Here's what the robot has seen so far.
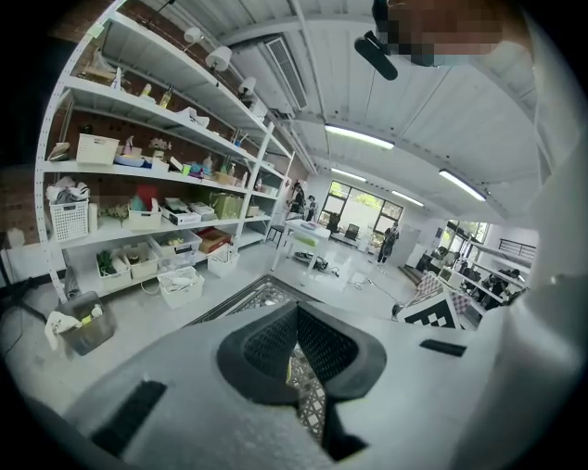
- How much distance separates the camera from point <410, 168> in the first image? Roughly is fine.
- Approx. 2.7 metres.
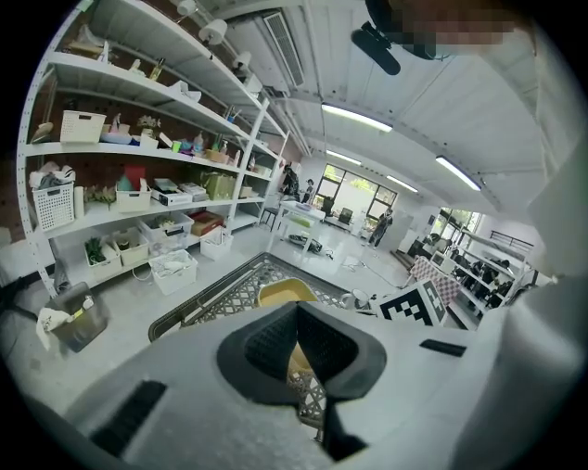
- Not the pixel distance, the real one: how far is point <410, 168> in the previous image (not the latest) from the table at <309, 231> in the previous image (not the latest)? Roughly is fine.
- Approx. 3.2 metres.
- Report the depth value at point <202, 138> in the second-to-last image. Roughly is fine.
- Approx. 1.1 metres.
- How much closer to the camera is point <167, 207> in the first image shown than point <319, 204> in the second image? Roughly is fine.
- 4.7 metres.
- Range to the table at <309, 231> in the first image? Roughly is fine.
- Approx. 1.8 metres.
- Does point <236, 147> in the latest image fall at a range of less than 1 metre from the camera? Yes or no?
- No.
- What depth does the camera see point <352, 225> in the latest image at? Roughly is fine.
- Approx. 5.5 metres.
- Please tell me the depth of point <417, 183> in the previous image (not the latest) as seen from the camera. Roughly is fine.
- Approx. 3.1 metres.
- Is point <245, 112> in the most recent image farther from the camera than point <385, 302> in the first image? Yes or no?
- No.
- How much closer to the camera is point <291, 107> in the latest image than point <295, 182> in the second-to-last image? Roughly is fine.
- 2.4 metres.
